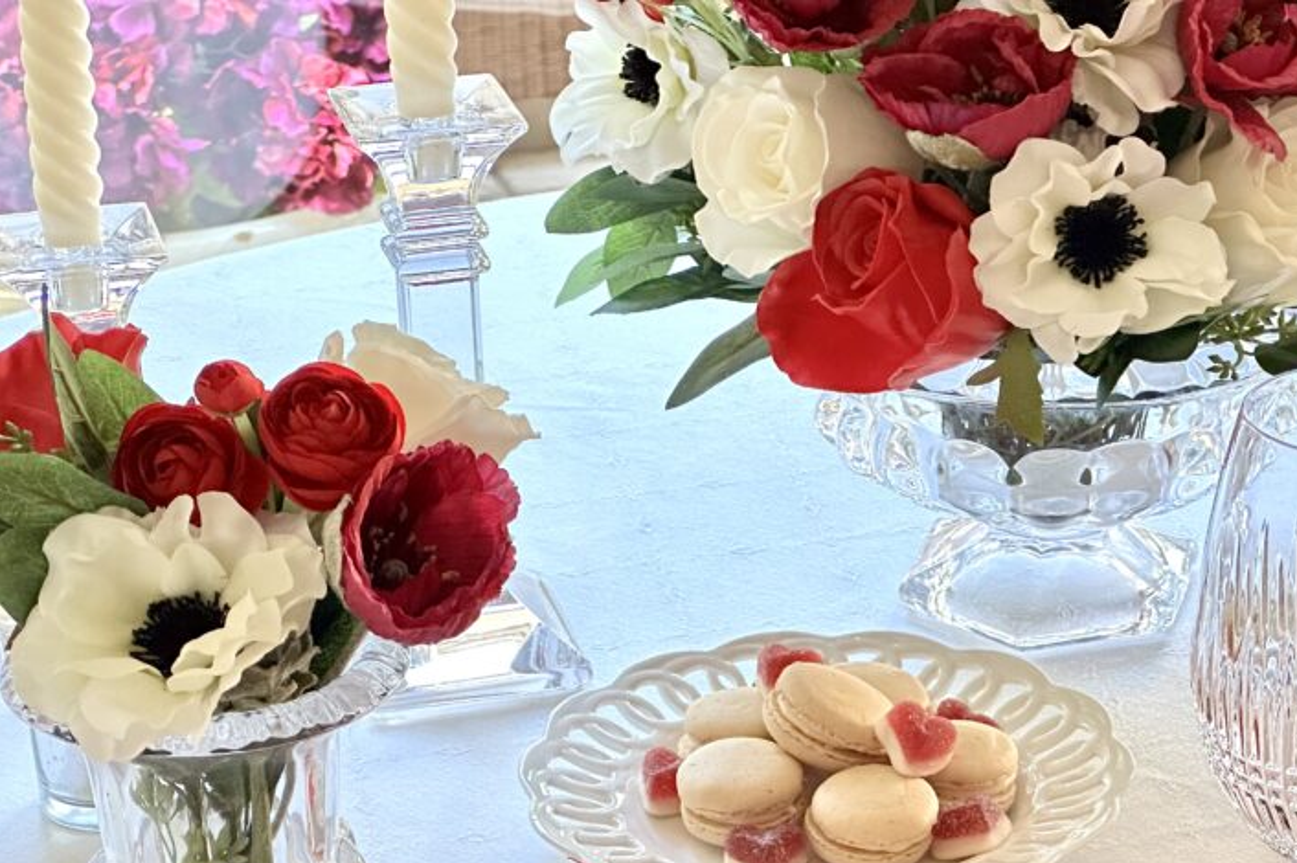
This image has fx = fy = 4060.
**Question:** Estimate how far from the lens the glass pedestal foot at (x=1051, y=582) is. Answer in a sentence.
**Answer:** The distance from the camera to the glass pedestal foot at (x=1051, y=582) comes out to 152 cm.

**Question:** Tell me how long the glass pedestal foot at (x=1051, y=582) is, end to end. Answer in a sentence.
**Answer:** The object referred to as the glass pedestal foot at (x=1051, y=582) is roughly 11 cm long.

**Question:** The crystal urn vase at (x=1048, y=496) — depth? Answer in a sentence.
**Answer:** The crystal urn vase at (x=1048, y=496) is at a depth of 146 cm.

